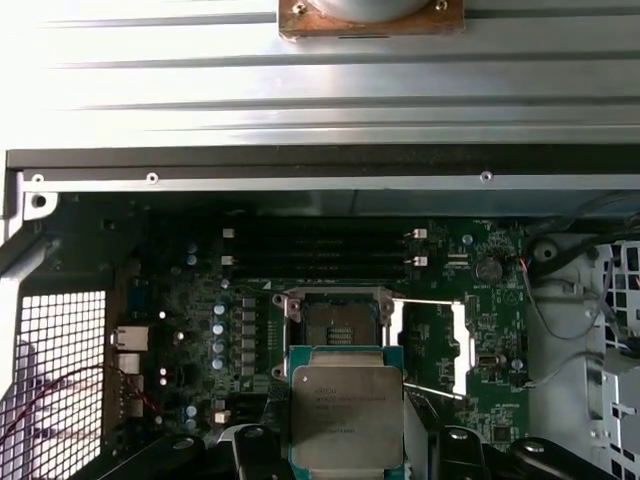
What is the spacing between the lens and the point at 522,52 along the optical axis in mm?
331

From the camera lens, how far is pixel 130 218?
25.4 centimetres

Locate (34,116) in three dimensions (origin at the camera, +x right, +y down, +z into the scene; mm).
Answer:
(-253, -115, 348)

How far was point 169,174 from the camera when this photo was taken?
0.540 feet

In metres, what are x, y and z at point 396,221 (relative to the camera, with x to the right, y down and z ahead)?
(0.060, -0.019, 0.307)

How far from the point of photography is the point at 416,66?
0.336 metres

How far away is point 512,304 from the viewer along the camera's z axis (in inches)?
11.88

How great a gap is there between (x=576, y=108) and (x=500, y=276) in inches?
6.27

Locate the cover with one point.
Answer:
(460, 345)

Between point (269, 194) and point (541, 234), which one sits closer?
point (269, 194)

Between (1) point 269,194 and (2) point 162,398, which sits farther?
(2) point 162,398

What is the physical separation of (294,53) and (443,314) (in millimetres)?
251

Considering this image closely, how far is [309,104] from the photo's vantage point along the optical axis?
33.7 cm

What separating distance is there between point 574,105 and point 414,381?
26.1 cm

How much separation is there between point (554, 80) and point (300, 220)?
0.243m

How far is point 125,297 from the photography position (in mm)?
296

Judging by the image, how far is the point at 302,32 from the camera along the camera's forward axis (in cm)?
33.7
